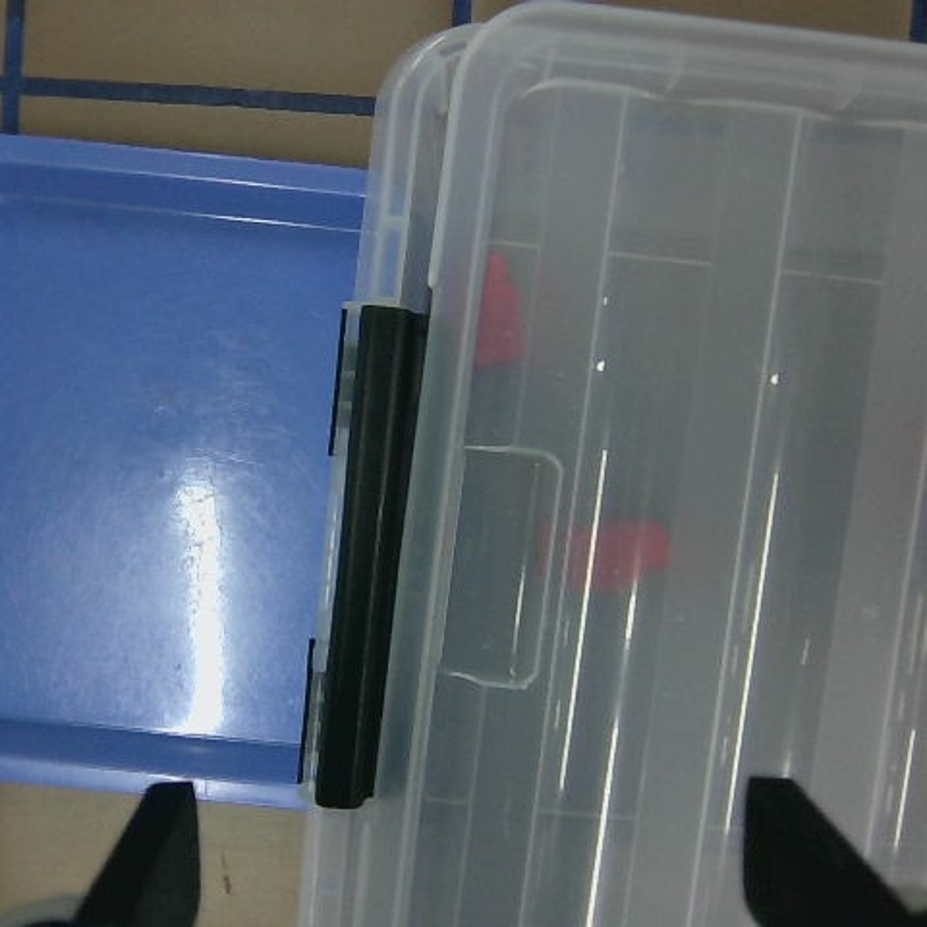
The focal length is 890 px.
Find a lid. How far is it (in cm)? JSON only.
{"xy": [124, 309], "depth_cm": 48.0}
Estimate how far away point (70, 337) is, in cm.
48.1
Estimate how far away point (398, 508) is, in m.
0.318
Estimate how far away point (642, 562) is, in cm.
32.5
